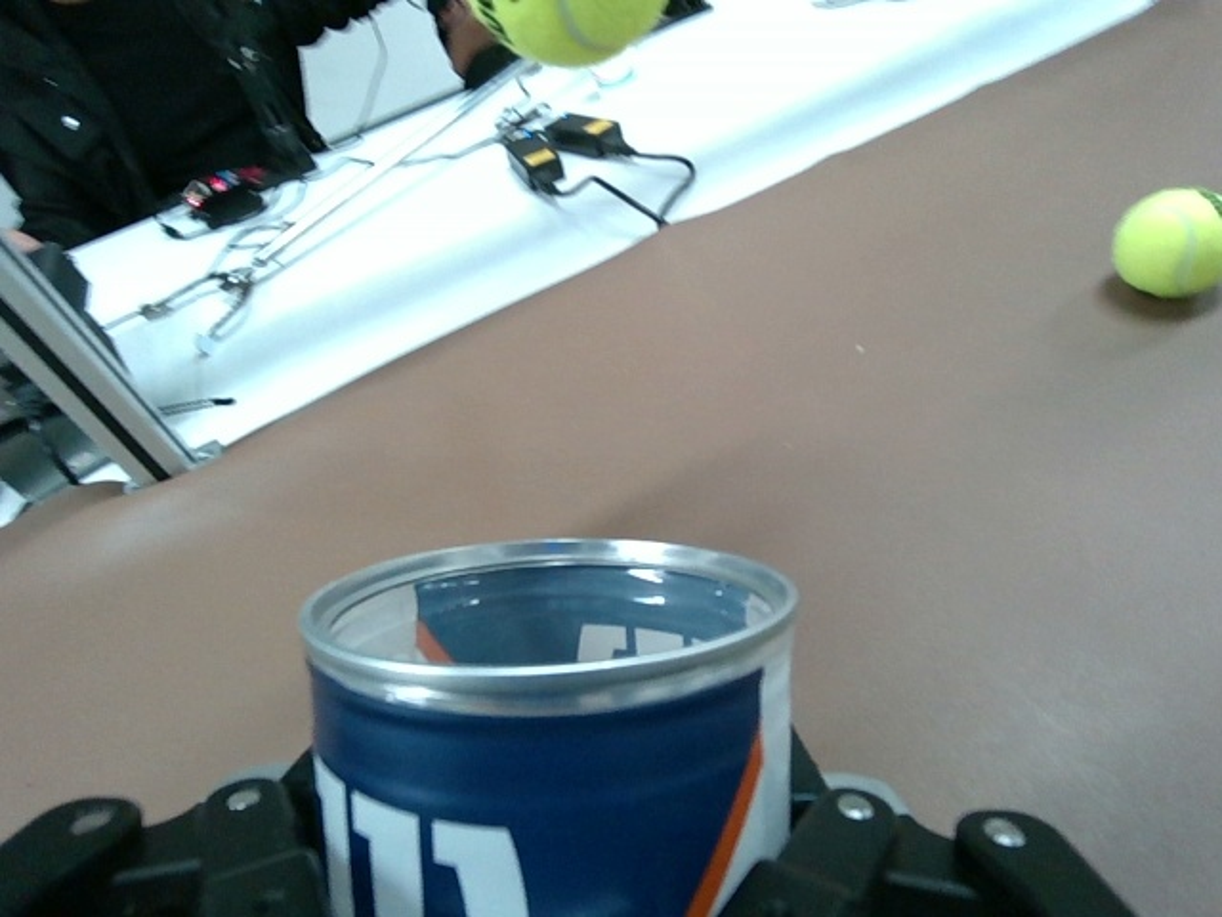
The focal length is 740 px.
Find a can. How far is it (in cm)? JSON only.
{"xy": [554, 717], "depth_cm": 9.2}
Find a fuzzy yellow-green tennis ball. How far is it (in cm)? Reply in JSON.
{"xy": [1169, 237], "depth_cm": 46.2}
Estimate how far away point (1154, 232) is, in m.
0.468
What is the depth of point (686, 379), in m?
0.547
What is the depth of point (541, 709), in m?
0.092
